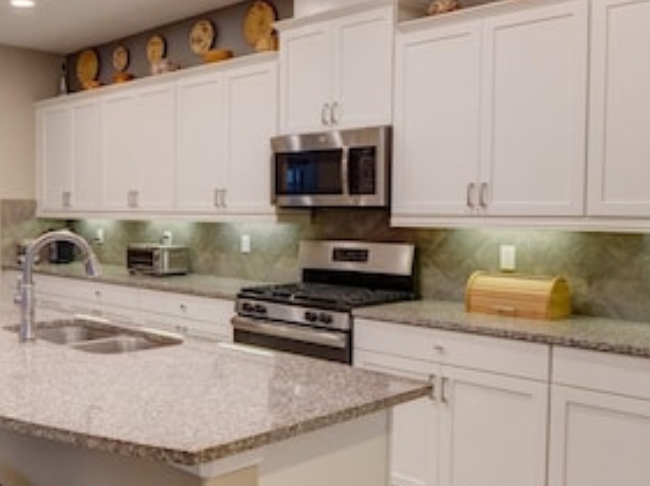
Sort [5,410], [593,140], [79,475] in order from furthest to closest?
[593,140]
[79,475]
[5,410]

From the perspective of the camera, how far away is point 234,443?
1451mm

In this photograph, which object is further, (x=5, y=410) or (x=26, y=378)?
(x=26, y=378)

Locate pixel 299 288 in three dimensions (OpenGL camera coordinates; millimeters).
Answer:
(-164, -256, -4189)

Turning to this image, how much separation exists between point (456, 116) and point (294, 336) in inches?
52.4

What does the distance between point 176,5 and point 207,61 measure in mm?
440

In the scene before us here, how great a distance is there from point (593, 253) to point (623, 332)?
53 cm

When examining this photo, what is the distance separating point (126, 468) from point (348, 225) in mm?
2864

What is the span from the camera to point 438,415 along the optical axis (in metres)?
3.42

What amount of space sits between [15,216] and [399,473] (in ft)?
12.8

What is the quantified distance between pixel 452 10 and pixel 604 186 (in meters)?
1.15

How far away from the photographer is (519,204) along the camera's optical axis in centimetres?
351

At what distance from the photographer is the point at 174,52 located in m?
5.33

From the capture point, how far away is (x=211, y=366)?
2.14 m

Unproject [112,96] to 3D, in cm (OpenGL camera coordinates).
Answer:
(-161, 112, -529)

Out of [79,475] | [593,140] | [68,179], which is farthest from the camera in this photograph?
[68,179]

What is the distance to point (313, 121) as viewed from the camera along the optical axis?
4129mm

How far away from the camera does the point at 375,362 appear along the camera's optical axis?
3574mm

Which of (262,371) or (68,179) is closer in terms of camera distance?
(262,371)

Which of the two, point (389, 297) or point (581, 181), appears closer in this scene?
point (581, 181)

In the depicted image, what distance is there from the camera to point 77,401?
162cm

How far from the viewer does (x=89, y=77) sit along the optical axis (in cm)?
588

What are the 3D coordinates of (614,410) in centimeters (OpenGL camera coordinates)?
(102, -62, -299)
